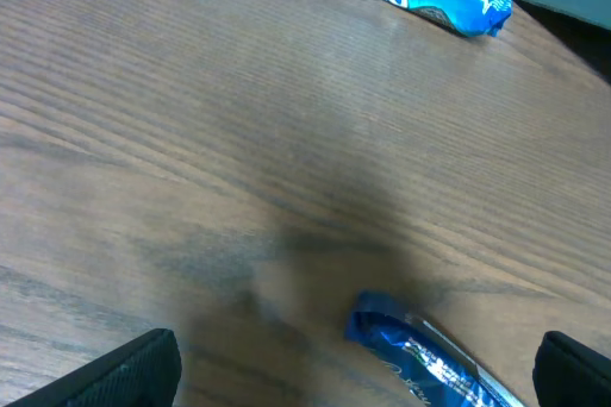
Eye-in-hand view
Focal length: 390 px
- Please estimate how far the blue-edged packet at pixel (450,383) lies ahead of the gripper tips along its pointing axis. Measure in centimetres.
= 5.7
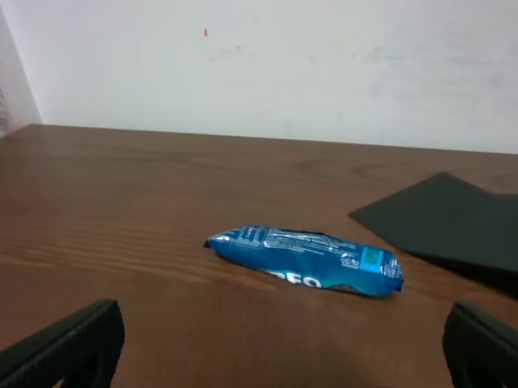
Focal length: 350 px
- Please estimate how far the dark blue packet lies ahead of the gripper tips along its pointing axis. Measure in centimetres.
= 18.4
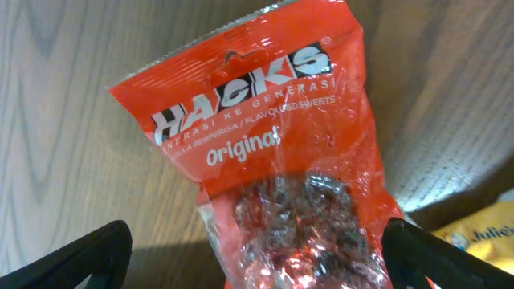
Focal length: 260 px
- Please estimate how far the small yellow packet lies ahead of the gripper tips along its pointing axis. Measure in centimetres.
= 0.6
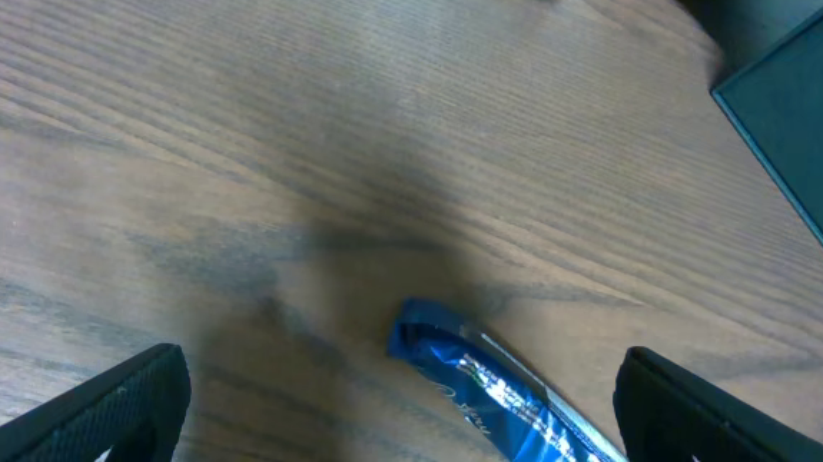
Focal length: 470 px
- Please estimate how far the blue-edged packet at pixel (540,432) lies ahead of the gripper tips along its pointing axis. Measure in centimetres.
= 5.2
